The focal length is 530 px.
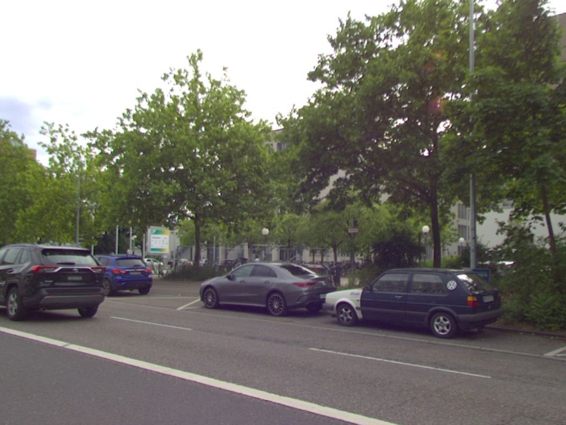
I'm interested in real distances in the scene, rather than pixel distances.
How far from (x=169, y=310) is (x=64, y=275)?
6.85m

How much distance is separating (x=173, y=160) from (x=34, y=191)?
65.0ft

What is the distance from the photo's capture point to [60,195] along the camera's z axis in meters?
35.5

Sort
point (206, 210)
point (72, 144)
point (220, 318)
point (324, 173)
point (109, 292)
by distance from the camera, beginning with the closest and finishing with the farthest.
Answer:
point (109, 292)
point (220, 318)
point (324, 173)
point (206, 210)
point (72, 144)

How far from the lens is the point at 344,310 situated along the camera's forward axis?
12.4 metres

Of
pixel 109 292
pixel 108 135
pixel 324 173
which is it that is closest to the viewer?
pixel 109 292

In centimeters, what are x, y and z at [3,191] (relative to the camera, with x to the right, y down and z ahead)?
(-2449, -172, 4560)

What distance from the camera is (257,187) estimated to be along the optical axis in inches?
1115

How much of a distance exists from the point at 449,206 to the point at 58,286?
19.8 metres

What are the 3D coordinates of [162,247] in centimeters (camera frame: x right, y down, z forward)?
(-1595, 452, 6906)

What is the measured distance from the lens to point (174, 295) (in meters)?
22.9

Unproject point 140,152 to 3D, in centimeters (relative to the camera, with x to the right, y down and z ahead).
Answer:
(-781, -319, 2874)

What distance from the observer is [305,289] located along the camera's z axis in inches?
544

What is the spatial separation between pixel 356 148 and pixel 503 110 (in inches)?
333

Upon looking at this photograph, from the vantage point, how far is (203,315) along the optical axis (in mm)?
15358

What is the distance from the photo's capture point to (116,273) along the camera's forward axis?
37.0ft

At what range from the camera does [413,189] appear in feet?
71.0

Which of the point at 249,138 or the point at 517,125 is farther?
the point at 249,138

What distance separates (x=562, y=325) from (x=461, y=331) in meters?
2.31

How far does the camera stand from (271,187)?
96.2 feet

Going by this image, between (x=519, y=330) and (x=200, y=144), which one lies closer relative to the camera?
(x=519, y=330)

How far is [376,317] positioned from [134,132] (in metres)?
21.8

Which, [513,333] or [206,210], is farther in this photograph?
[206,210]
